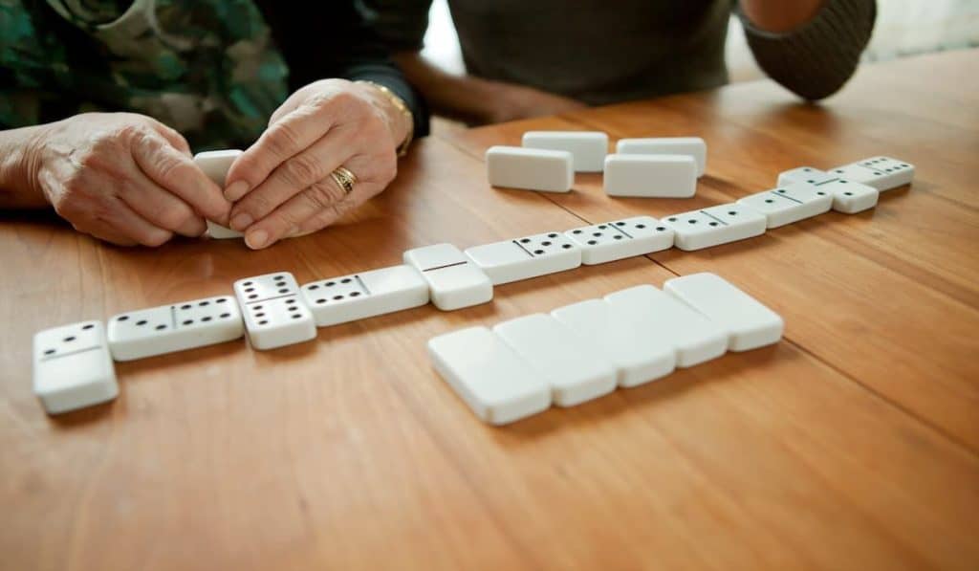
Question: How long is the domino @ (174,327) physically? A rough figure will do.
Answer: 5 cm

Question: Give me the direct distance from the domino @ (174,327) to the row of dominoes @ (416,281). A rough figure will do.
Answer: 9 cm

